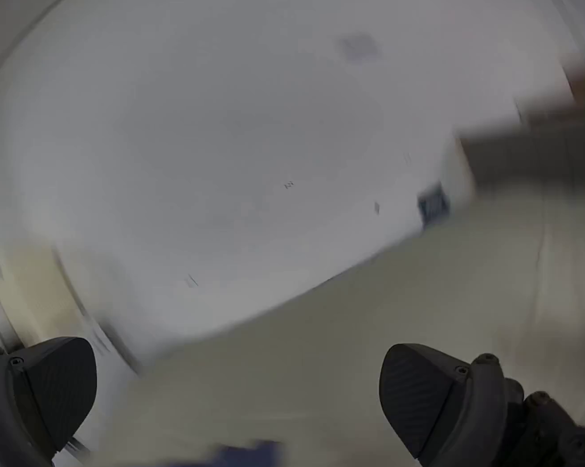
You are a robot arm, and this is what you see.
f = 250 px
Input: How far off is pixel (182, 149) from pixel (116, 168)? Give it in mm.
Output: About 386 mm apart.
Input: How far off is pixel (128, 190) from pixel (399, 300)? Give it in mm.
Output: About 1279 mm apart.
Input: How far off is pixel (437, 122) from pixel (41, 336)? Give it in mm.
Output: About 2317 mm apart.
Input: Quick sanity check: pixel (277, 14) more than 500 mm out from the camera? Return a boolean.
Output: true
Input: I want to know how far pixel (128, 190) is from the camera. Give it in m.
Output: I'd estimate 1.081 m.
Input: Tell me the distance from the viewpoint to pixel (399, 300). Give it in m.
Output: The camera is 0.716 m from pixel (399, 300).
